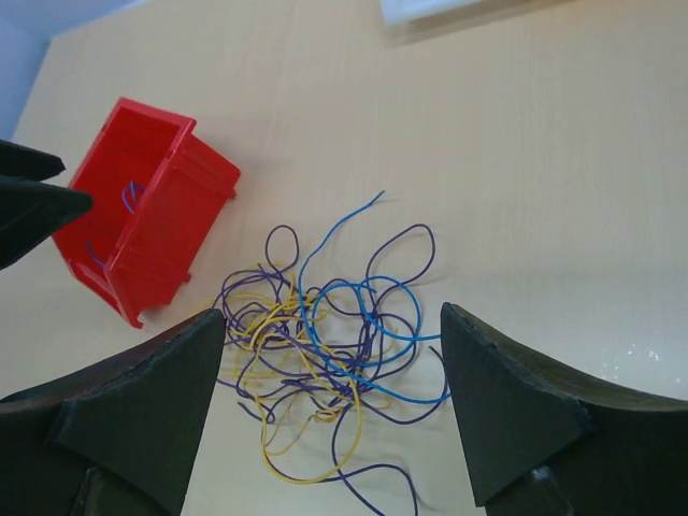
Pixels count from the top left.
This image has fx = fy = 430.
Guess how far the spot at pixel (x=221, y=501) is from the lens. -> 0.313 m
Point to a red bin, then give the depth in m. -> (x=151, y=231), 0.351 m
